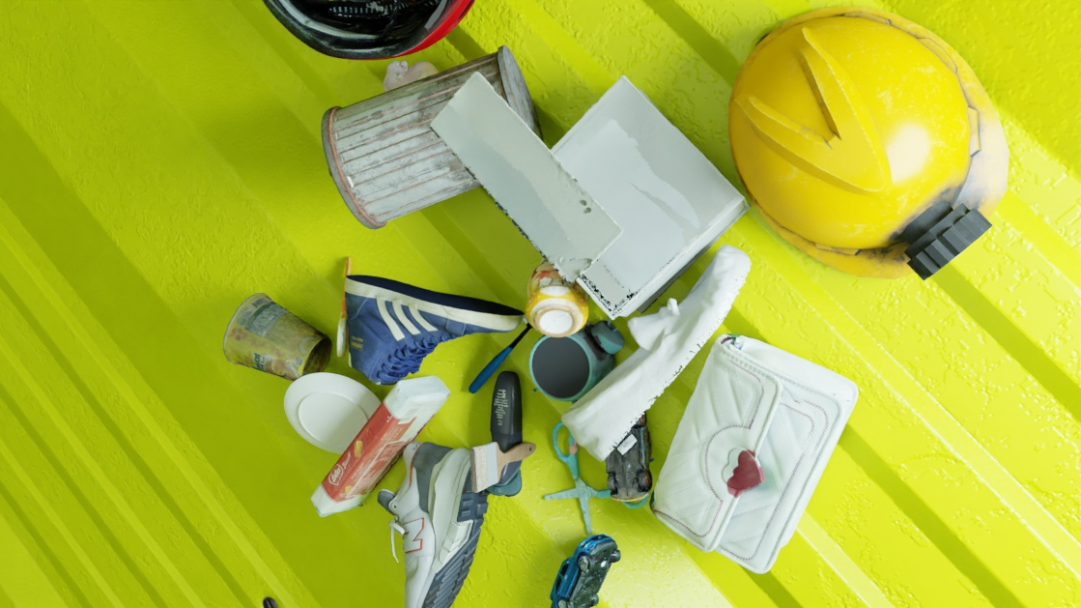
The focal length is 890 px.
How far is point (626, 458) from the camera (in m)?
0.911
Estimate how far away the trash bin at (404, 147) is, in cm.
90.2
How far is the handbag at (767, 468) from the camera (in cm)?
85.4
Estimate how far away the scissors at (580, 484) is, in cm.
99.0
